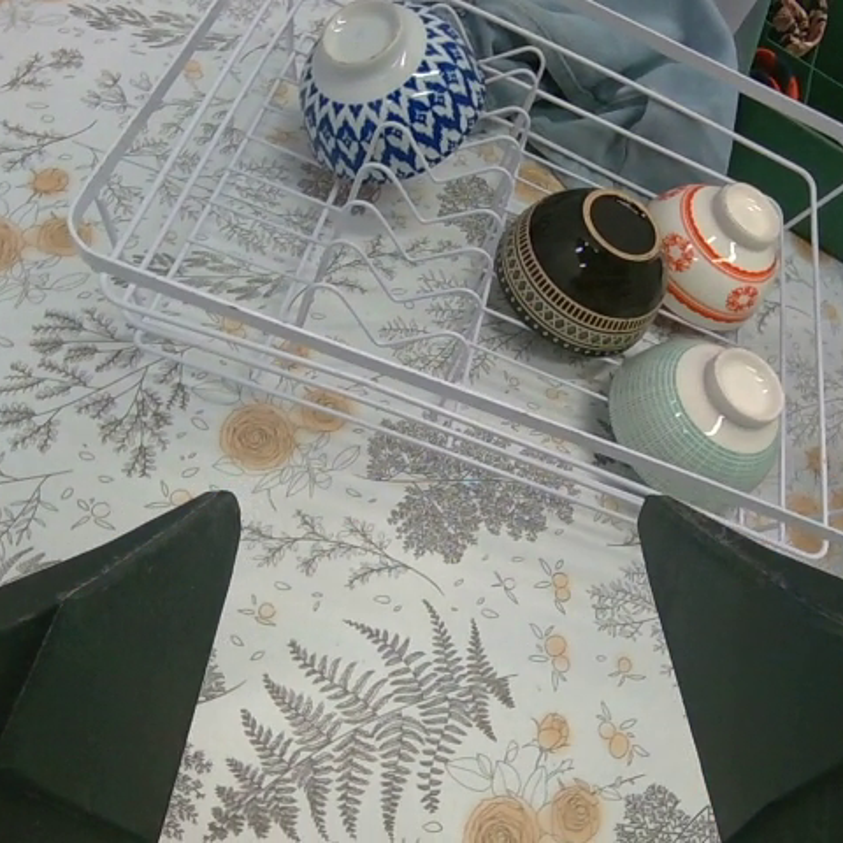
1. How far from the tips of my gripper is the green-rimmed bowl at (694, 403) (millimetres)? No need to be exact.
275
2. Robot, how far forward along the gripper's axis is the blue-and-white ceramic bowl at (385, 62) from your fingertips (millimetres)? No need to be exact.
307
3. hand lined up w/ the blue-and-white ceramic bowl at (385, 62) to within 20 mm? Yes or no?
no
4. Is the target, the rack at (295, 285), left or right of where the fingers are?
left
